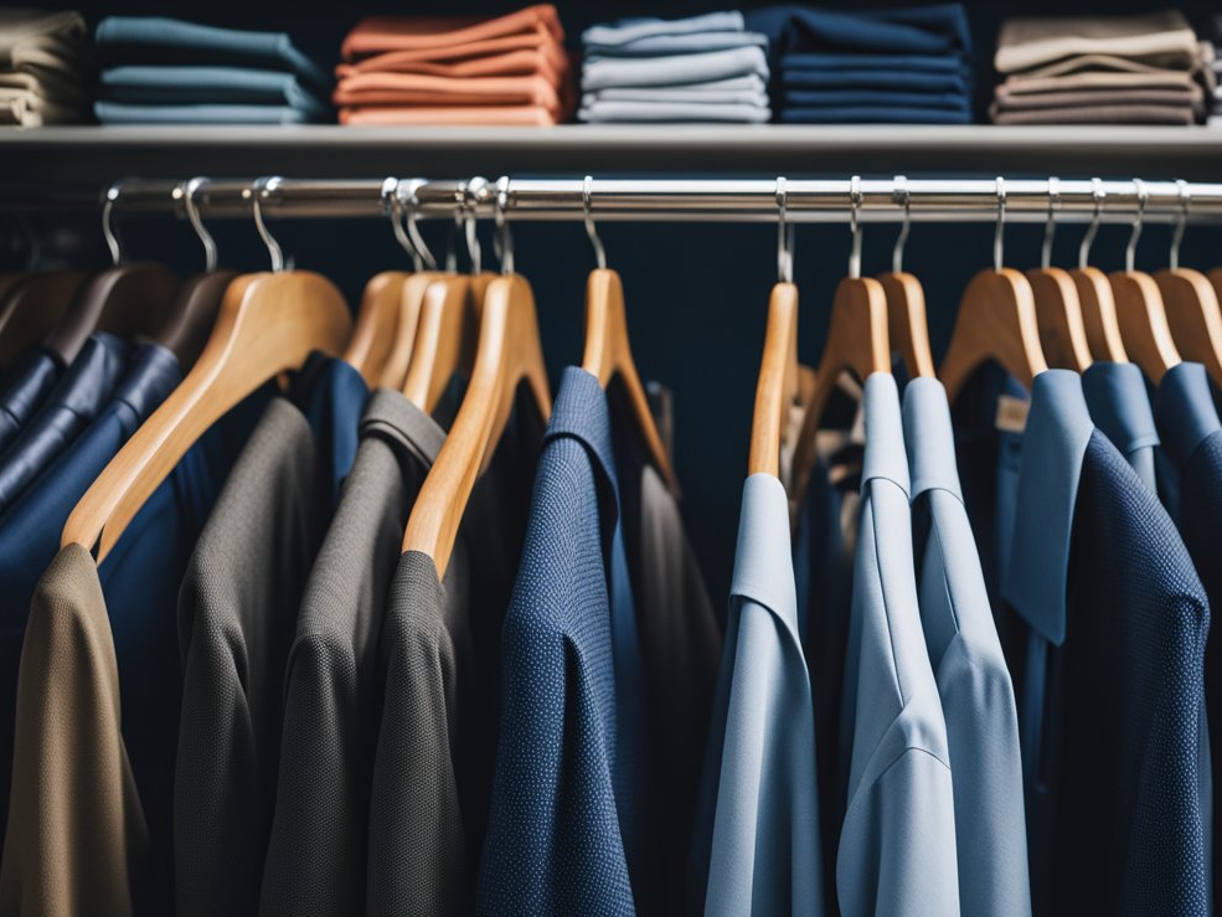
nearest to cam (the wooden hanger at (215, 387)|the stack of folded clothes at (202, 76)): wooden hanger
nearest pick (the clothing rack at (748, 197), point (328, 841)): point (328, 841)
distance camera to point (295, 200) (millimetres): 1179
the wooden hanger at (215, 387) to the stack of folded clothes at (202, 76) straight line (millimetres): 450
point (975, 424) or point (519, 763) in front: point (519, 763)
Distance (point (328, 841), the clothing rack at (748, 197)) (millimetres): 636
dist point (295, 200) to point (975, 424) (millimetres): 655
